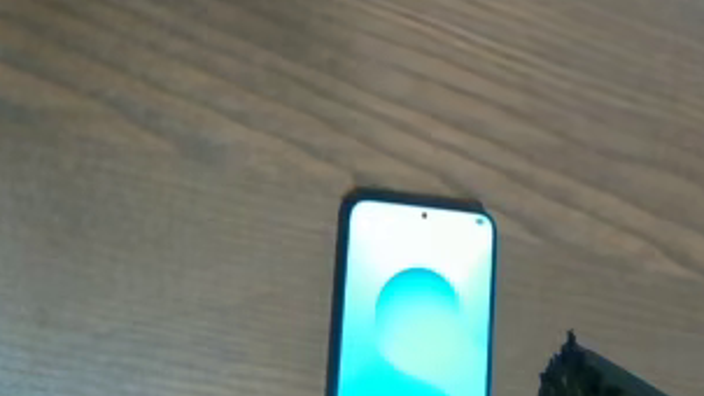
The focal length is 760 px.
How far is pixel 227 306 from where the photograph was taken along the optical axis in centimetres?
31.0

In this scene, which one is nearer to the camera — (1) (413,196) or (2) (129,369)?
(2) (129,369)

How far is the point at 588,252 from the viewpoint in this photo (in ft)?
1.31

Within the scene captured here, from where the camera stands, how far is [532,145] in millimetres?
387

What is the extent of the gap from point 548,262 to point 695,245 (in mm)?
95

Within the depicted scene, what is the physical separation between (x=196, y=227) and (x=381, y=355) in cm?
9.5

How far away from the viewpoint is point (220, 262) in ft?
1.02

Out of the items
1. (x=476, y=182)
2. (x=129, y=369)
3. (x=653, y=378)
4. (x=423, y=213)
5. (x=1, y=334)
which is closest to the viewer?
(x=1, y=334)

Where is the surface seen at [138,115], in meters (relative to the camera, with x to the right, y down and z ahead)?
(-0.086, -0.033, 0.296)

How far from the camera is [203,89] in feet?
1.01

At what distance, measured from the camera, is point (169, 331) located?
0.30m

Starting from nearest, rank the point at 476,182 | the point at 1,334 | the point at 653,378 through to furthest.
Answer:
the point at 1,334
the point at 476,182
the point at 653,378

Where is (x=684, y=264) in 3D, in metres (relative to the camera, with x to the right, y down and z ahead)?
(0.166, 0.032, 0.428)

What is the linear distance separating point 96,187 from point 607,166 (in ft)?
0.84

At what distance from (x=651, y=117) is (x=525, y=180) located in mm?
90

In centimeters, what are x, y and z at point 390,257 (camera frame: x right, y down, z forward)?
(1.5, 2.5, 33.8)

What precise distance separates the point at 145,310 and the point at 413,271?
0.12 metres

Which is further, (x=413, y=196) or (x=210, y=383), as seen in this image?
(x=413, y=196)

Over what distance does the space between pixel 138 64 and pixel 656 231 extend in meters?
0.28

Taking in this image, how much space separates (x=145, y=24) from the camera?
0.979 feet

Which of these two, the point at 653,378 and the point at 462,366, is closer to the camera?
the point at 462,366

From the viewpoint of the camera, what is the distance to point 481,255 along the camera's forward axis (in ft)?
1.18

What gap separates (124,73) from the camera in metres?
0.29
